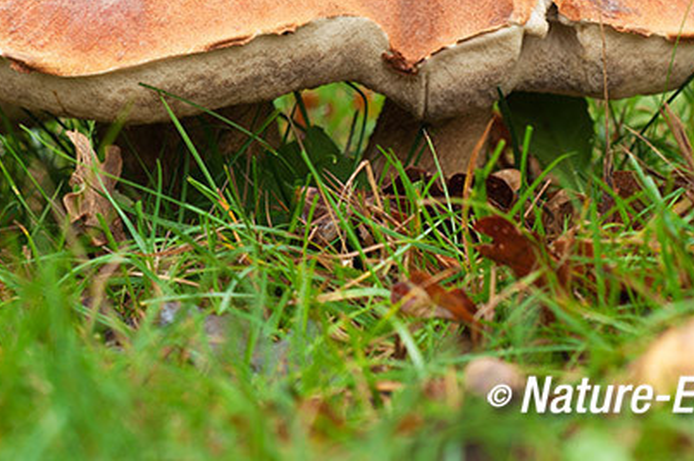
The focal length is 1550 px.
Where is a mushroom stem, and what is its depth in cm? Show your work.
Position in the image: (200, 135)
Endpoints: (123, 150), (276, 121)
Apparent span = sqrt((276 - 123)^2 + (150 - 121)^2) = 156 px
Physical span ≈ 4.2 cm
Distance = focal length * physical span / apparent span = 1550 * 4.2 / 156 = 41.7 cm
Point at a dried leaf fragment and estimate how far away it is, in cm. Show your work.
Position in the image: (93, 191)
Endpoints: (88, 138), (99, 245)
Apparent span = sqrt((99 - 88)^2 + (245 - 138)^2) = 108 px
Physical span ≈ 2.7 cm
Distance = focal length * physical span / apparent span = 1550 * 2.7 / 108 = 38.8 cm
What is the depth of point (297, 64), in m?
0.366
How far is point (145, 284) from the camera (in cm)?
37.4
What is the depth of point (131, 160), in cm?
42.5
